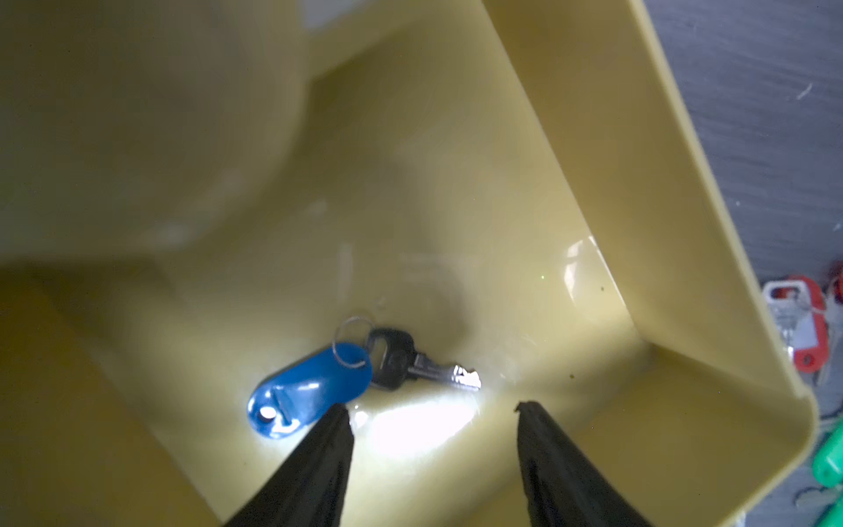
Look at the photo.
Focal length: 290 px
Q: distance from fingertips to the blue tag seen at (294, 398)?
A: 5.5cm
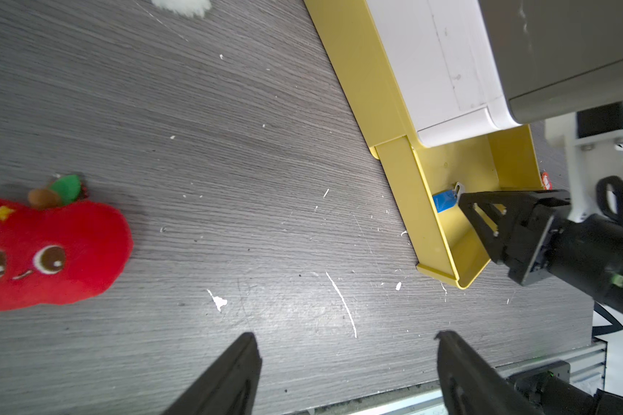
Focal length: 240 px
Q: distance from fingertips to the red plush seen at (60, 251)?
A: 16.2cm
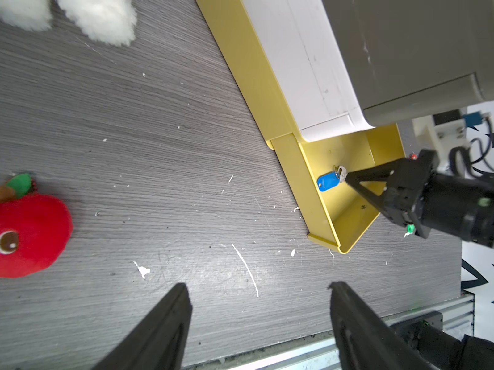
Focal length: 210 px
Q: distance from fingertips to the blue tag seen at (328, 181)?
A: 26.4cm
